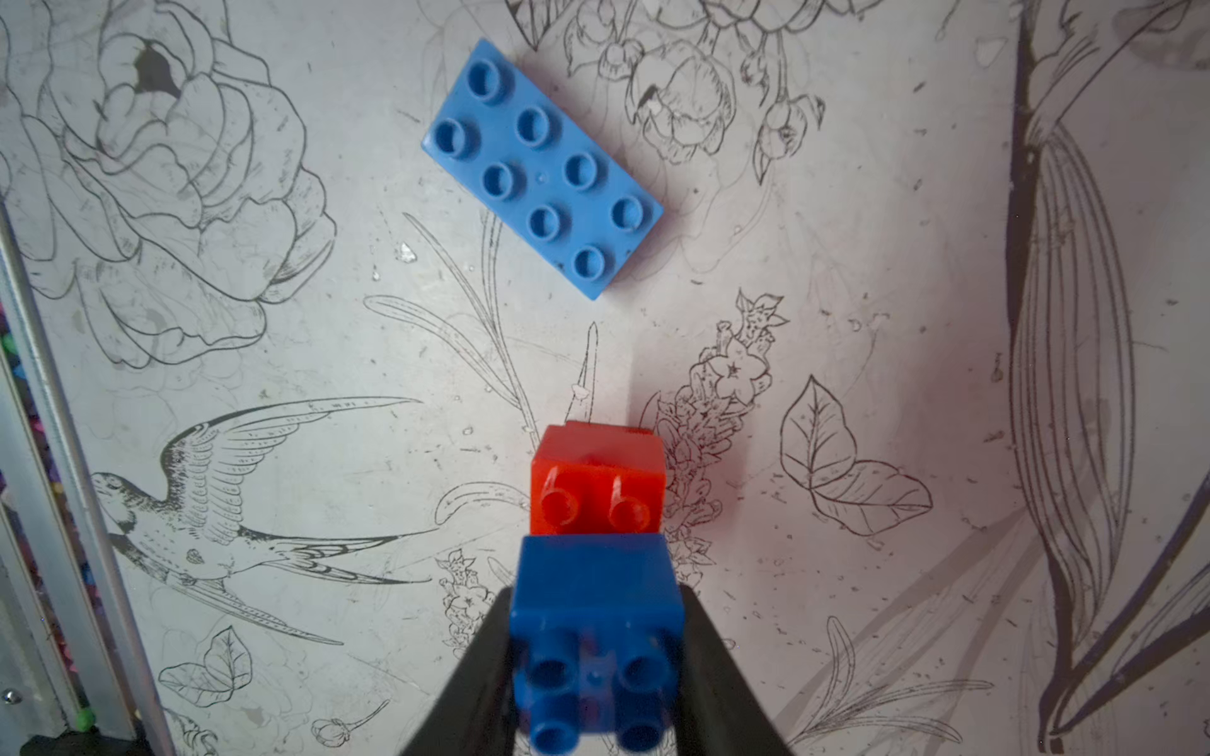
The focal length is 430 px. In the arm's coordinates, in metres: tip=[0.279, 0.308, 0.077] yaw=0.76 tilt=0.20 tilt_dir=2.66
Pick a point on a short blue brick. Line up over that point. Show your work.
Short blue brick: pixel (595, 589)
Spot straight below the gripper: (596, 613)
Error right in the picture ≈ 0.000 m
Error up in the picture ≈ 0.015 m
Picture right, in the arm's axes = (cos(yaw), sin(yaw)) = (cos(0.76), sin(0.76)) = (0.725, 0.689)
Picture up, in the arm's axes = (-sin(yaw), cos(yaw)) = (-0.689, 0.725)
Move = error right * picture right + error up * picture up = 0.000 * (0.725, 0.689) + 0.015 * (-0.689, 0.725) = (-0.010, 0.011) m
Target = tip + move = (0.279, 0.308) + (-0.010, 0.011) = (0.269, 0.319) m
Distance to move = sqrt((-0.010)^2 + 0.011^2) = 0.015 m
Lined up to begin with (within 0.02 m)? 0.015 < 0.02, so yes
